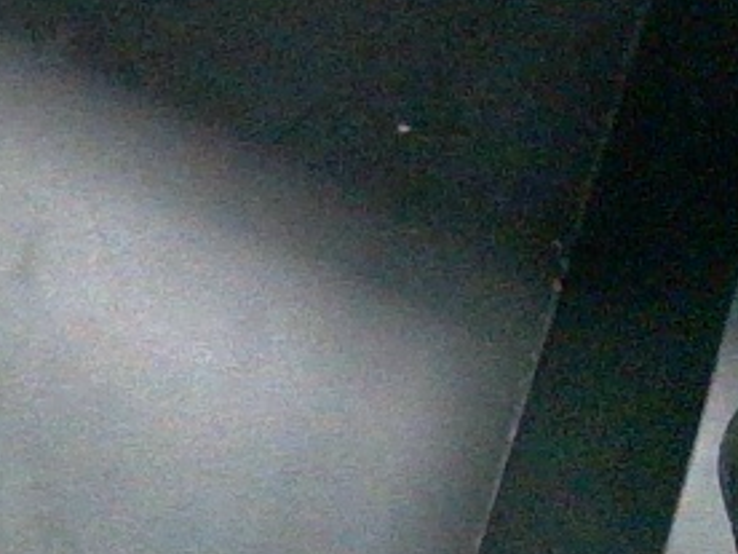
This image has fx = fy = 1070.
What's the camera's distance to the spot at pixel (54, 76)? Give it in m. A rough figure will do.
0.25 m
depth from camera for the spot at pixel (276, 202)
Give it in m. A rough figure will do.
0.28 m
camera to the spot at pixel (169, 293) distance pls
Give it in m. A rough figure will do.
0.27 m
Which is nearer in depth, the spot at pixel (201, 504) or the spot at pixel (493, 218)?
The spot at pixel (201, 504)
Could you estimate how far the spot at pixel (241, 204) is from the camera? Give it in m. A rough figure will do.
0.28 m
From the camera, how far is the spot at pixel (562, 402)? Give it in m. A rough figure will do.
0.30 m
